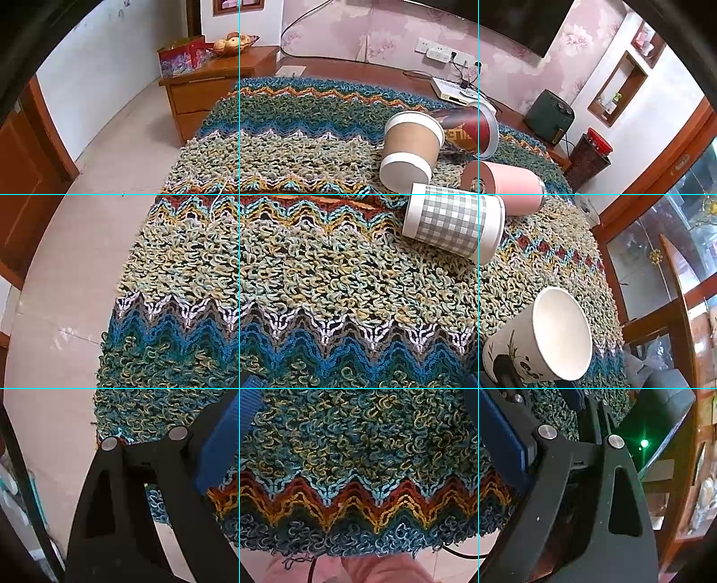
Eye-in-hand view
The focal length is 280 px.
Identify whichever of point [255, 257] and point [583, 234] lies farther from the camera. point [583, 234]
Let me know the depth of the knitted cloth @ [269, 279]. 228 millimetres
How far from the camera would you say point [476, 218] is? 217 millimetres
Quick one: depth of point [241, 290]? 221 millimetres
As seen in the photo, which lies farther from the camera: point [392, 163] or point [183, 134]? point [183, 134]
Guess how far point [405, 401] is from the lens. 209 millimetres
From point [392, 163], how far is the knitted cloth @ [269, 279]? 159 millimetres
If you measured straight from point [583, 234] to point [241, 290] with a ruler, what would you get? 510 millimetres
